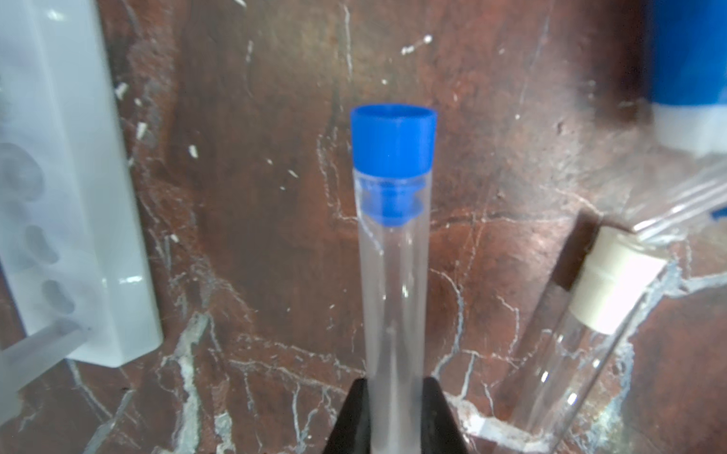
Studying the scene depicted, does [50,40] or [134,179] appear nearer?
[50,40]

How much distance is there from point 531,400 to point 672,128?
8.8 cm

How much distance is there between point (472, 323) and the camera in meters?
0.100

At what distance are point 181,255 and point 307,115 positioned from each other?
6.7 cm

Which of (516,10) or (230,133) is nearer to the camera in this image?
(516,10)

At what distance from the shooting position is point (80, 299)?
11.9cm

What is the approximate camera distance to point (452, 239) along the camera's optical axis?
92mm

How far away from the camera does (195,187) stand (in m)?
0.107

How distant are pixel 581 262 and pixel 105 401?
200mm

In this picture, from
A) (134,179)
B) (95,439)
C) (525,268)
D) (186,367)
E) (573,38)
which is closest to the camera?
(573,38)

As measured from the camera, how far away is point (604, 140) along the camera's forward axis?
0.073 metres

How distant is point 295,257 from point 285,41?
0.194 ft

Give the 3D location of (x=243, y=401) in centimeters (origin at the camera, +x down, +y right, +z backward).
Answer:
(6.5, -4.7, -13.8)

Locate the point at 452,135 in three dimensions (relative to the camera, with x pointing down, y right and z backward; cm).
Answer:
(-2.3, 2.4, -8.2)

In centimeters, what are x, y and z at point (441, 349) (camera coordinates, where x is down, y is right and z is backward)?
(3.8, 2.6, -10.6)

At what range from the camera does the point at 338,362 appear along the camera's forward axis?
0.390 ft

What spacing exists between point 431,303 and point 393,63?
67 mm

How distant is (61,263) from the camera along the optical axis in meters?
0.114

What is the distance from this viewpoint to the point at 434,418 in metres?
0.076

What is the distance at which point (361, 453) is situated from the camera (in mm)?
70

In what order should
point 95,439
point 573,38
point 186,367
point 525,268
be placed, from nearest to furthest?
point 573,38, point 525,268, point 186,367, point 95,439

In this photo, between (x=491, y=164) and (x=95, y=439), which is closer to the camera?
(x=491, y=164)

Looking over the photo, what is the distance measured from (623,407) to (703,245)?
55 mm
